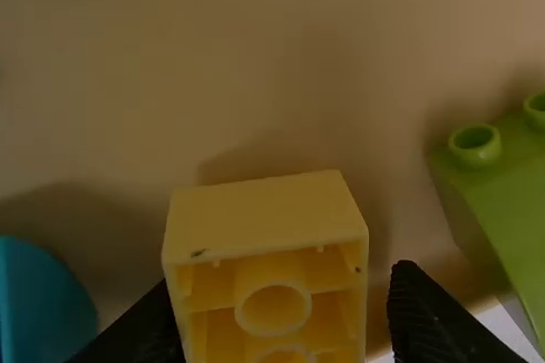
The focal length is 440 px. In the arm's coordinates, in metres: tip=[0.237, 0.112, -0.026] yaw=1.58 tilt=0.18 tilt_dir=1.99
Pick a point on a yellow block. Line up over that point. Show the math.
Yellow block: at (266, 215)
Going straight down, the gripper lands at: (294, 288)
Gap right in the image ≈ -0.007 m
Gap up in the image ≈ 0.027 m
Image right, in the arm's axes = (cos(yaw), sin(yaw)) = (cos(1.58), sin(1.58)) = (-0.009, 1.000)
Image up, in the arm's axes = (-sin(yaw), cos(yaw)) = (-1.000, -0.009)
Move = gap right × image right + gap up × image up = -0.007 × (-0.009, 1.000) + 0.027 × (-1.000, -0.009) = (-0.027, -0.007) m
New position = tip + move = (0.237, 0.112) + (-0.027, -0.007) = (0.210, 0.105) m
Length of the move = √((-0.027)² + (-0.007)²) = 0.028 m
Lined up before moving (within 0.02 m)? 0.028 ≥ 0.02, so no
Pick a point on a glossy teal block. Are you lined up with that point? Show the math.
Glossy teal block: at (50, 315)
Going straight down, the gripper lands at: (294, 288)
Gap right in the image ≈ -0.044 m
Gap up in the image ≈ 0.011 m, ignoring height (the point only appears below the landing spot because of the viewpoint)
Image right, in the arm's axes = (cos(yaw), sin(yaw)) = (cos(1.58), sin(1.58)) = (-0.009, 1.000)
Image up, in the arm's axes = (-sin(yaw), cos(yaw)) = (-1.000, -0.009)
Move = gap right × image right + gap up × image up = -0.044 × (-0.009, 1.000) + 0.011 × (-1.000, -0.009) = (-0.011, -0.044) m
New position = tip + move = (0.237, 0.112) + (-0.011, -0.044) = (0.226, 0.068) m
Length of the move = √((-0.011)² + (-0.044)²) = 0.045 m
Lined up (within 0.02 m)? 0.045 ≥ 0.02, so no
